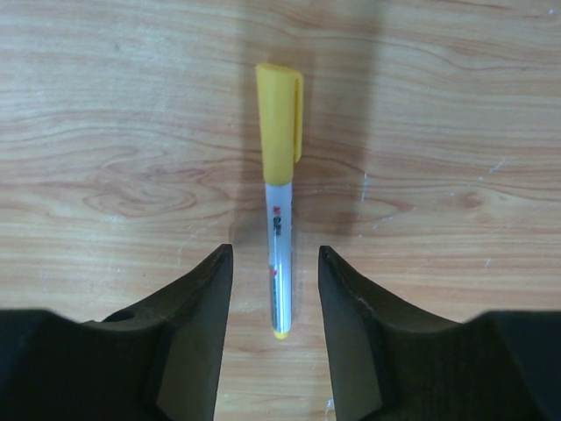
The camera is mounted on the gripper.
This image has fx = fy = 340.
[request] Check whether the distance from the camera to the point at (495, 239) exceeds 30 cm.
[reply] No
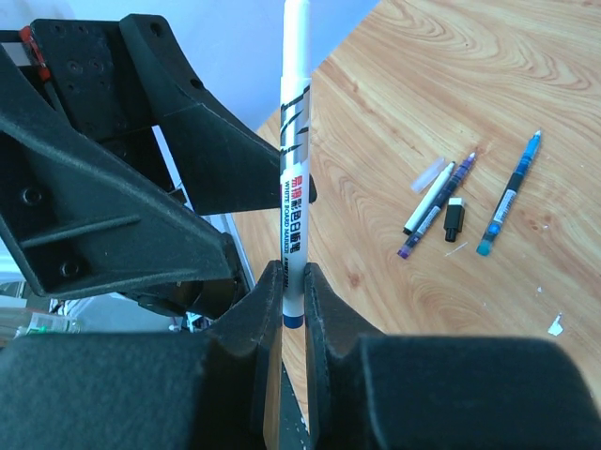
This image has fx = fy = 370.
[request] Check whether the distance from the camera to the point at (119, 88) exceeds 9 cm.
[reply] Yes
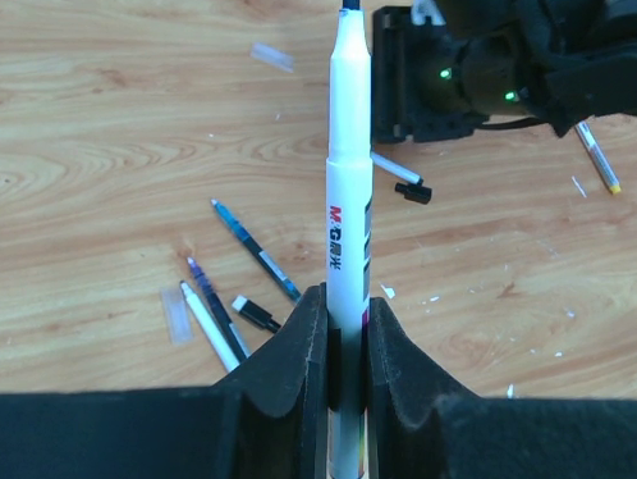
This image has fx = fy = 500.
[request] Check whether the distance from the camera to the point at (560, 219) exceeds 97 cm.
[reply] No
